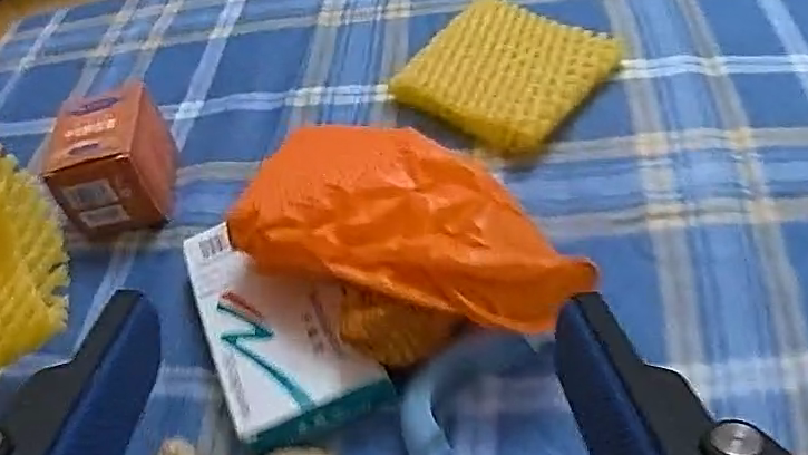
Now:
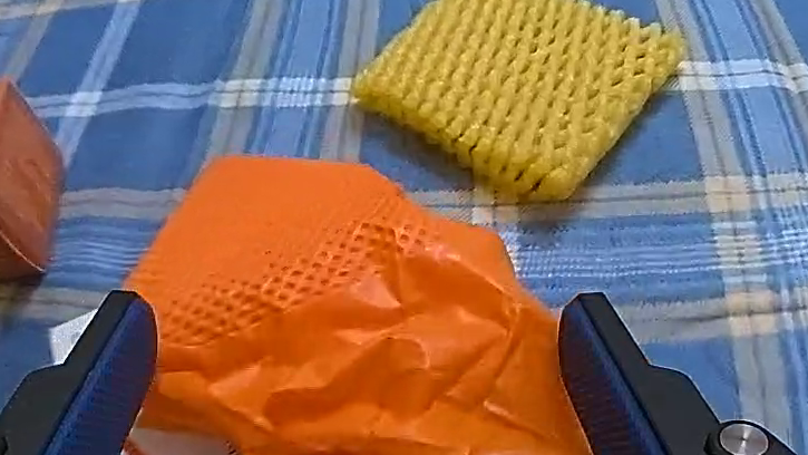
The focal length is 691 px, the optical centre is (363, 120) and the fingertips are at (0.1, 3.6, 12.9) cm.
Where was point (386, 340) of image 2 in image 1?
[407, 198]
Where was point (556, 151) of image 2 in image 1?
[525, 116]
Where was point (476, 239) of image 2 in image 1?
[470, 164]
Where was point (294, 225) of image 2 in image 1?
[350, 155]
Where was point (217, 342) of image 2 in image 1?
[307, 209]
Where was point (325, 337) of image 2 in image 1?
[372, 201]
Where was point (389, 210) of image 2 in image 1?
[411, 142]
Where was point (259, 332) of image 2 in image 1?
[333, 204]
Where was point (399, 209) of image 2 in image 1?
[416, 138]
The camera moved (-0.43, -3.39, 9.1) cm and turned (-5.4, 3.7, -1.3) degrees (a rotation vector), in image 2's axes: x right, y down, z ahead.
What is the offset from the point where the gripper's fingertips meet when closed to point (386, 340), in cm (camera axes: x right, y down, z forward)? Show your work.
Match in image 1: (407, 198)
Lens distortion: small
Corrected for the turn = (407, 198) rotated by (5.4, -3.7, 1.3) degrees = (361, 133)
Shift in y = 133 - 340 = -207 px
Pixels from centre = 133 - 120 = 13 px
Depth = (focal length × move down - pixels from centre × move ahead) / shift = (691 × (-3.39) - 13 × 9.1) / (-207) = (-2342.49 - 118.3) / (-207) = -2460.79 / (-207) = 11.9 cm
Right of the camera = (x - centre x) × depth / focal length = (386 - 363) × 11.9 / 691 = 0.4 cm
Down from the camera = (y - centre y) × depth / focal length = (340 - 120) × 11.9 / 691 = 3.8 cm
Offset = (right, down, depth) - fingertips = (0.4, 3.8, 11.9) - (0.1, 3.6, 12.9) = (0.3, 0.2, -1.0) cm
Would closing now pinch that exact spot? yes
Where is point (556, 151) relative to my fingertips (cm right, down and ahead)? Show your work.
Match in image 1: (525, 116)
Lens distortion: small
Corrected for the turn = (525, 116) rotated by (5.4, -3.7, 1.3) degrees = (480, 54)
Shift in y = 54 - 151 = -97 px
Pixels from centre = 54 - 120 = -66 px
Depth = (focal length × move down - pixels from centre × move ahead) / shift = (691 × (-3.39) - (-66) × 9.1) / (-97) = (-2342.49 - (-600.6)) / (-97) = -1741.89 / (-97) = 18.0 cm
Right of the camera = (x - centre x) × depth / focal length = (556 - 363) × 18.0 / 691 = 5.0 cm
Down from the camera = (y - centre y) × depth / focal length = (151 - 120) × 18.0 / 691 = 0.8 cm
Offset = (right, down, depth) - fingertips = (5.0, 0.8, 18.0) - (0.1, 3.6, 12.9) = (4.9, -2.8, 5.1) cm
Would closing now pinch that exact spot? no
